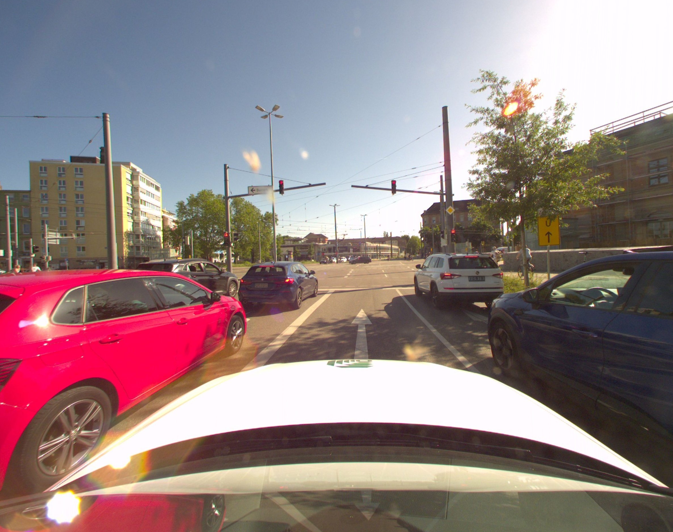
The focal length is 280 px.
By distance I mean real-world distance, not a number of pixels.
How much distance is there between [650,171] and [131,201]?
292 ft

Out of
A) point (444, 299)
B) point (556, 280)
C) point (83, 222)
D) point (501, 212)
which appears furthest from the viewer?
point (83, 222)

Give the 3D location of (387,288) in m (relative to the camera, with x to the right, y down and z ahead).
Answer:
(2.50, 1.09, 13.35)

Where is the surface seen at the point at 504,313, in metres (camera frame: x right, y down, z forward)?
(2.13, 0.59, 3.46)

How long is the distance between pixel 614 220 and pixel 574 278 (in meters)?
37.1

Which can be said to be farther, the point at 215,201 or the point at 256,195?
the point at 215,201

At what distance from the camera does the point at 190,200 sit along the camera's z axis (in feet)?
224

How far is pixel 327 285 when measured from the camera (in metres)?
15.4

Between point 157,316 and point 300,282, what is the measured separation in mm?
5330

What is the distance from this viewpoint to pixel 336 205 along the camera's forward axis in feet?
214

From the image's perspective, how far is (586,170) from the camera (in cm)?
772

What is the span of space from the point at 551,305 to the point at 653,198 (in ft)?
117

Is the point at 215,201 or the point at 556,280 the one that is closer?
the point at 556,280

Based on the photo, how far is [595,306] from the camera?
218cm

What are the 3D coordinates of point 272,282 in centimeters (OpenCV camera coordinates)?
(-183, 48, 806)

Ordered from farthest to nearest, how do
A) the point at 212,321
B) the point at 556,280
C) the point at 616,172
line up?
the point at 616,172 > the point at 212,321 > the point at 556,280

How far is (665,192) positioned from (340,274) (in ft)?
97.2

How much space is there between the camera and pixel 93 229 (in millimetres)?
59278

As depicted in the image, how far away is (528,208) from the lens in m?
7.87

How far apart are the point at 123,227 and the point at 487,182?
72.6 meters

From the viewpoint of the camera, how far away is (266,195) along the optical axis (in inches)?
665

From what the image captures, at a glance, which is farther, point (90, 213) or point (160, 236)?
point (160, 236)

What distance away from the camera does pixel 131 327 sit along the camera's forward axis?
8.58 ft
